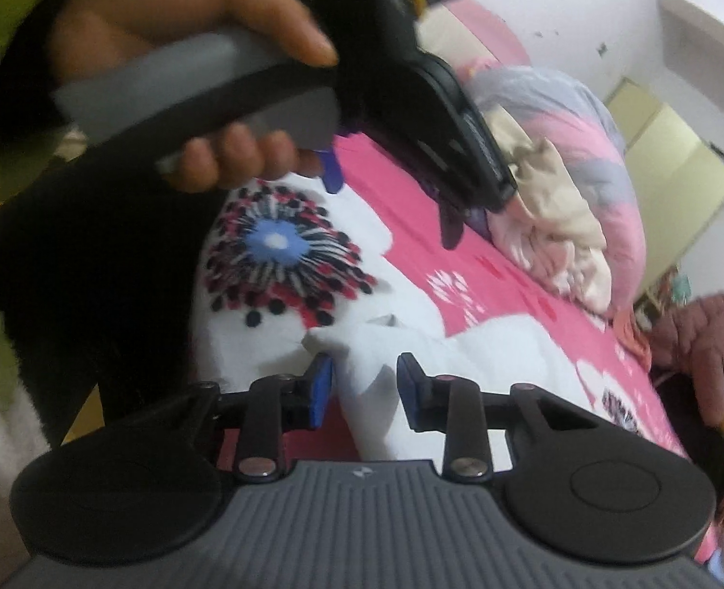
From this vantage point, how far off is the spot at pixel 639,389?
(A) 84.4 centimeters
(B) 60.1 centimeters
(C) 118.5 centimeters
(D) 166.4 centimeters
(B) 60.1 centimeters
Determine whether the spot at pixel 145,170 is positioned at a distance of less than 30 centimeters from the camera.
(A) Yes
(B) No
(A) Yes
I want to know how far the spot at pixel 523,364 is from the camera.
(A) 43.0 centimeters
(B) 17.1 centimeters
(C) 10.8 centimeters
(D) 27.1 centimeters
(D) 27.1 centimeters
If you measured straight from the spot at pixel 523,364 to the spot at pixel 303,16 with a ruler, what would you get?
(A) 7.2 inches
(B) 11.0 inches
(B) 11.0 inches
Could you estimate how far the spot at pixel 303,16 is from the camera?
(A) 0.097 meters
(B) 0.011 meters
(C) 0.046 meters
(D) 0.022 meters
(A) 0.097 meters
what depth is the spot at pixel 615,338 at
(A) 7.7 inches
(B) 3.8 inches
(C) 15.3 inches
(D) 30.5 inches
(D) 30.5 inches
